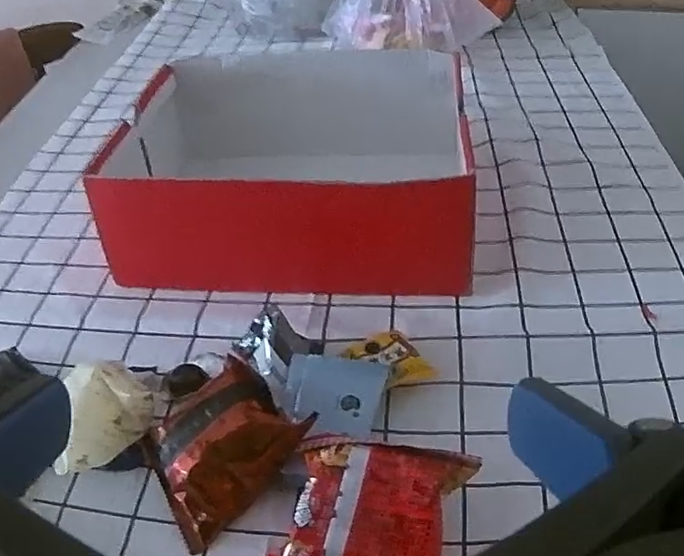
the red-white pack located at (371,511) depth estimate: 32.2 cm
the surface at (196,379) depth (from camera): 43.1 cm
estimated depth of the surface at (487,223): 55.0 cm
